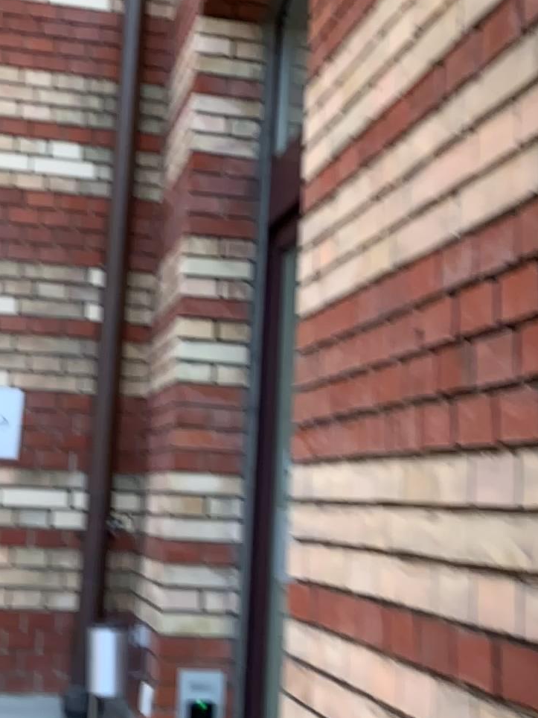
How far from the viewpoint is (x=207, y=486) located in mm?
3789

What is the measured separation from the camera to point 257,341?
13.0ft

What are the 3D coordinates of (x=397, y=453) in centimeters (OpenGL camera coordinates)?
(19, -14, -176)

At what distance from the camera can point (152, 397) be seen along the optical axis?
396 cm

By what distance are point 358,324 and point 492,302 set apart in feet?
1.75

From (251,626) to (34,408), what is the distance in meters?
1.24

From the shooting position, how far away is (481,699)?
1456 mm

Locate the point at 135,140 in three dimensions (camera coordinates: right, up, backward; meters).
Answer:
(-0.52, 0.84, -4.56)

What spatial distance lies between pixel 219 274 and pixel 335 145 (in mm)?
1725

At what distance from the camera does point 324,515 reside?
205cm

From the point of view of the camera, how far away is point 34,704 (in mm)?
4299

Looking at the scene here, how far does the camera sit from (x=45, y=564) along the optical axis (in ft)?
14.5

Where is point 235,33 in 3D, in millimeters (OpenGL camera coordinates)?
(-114, 1114, -4021)

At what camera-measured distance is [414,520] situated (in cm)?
168

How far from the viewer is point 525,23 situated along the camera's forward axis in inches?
56.7
